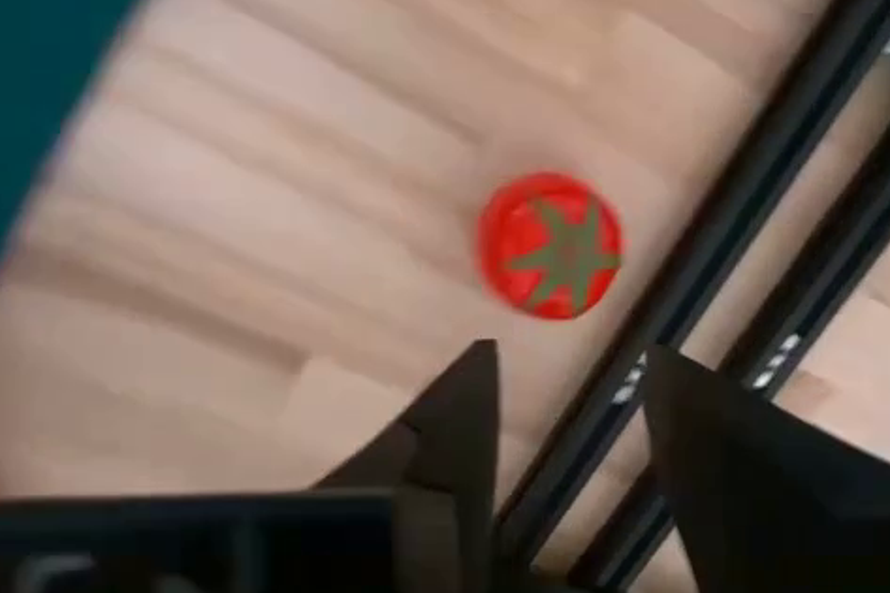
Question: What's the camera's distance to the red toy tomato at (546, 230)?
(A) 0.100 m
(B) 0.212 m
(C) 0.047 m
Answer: (B) 0.212 m

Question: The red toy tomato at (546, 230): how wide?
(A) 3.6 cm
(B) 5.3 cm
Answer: (B) 5.3 cm

